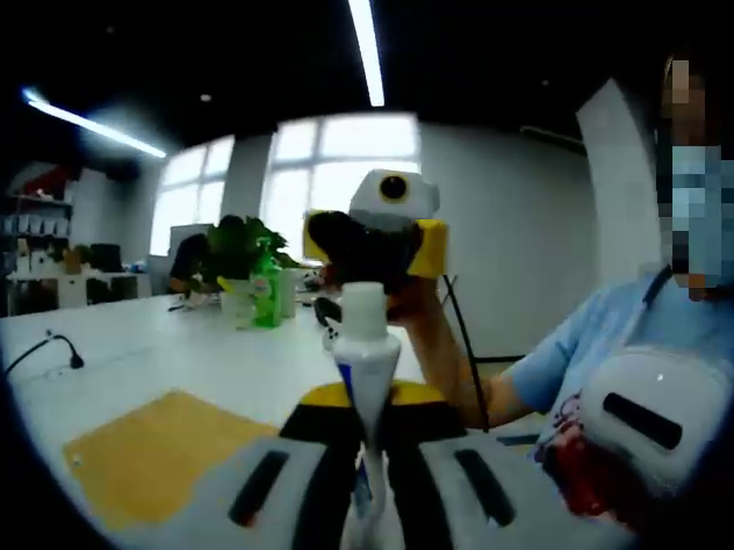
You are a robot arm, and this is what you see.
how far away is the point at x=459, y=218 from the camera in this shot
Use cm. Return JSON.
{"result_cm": 224.8}
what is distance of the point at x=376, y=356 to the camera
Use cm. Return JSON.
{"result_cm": 8.0}
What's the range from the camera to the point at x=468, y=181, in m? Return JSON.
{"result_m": 2.219}
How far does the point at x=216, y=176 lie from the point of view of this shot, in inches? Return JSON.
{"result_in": 103.1}
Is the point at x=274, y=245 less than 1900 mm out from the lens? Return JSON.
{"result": true}
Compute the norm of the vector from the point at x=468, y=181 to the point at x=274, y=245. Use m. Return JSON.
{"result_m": 2.142}
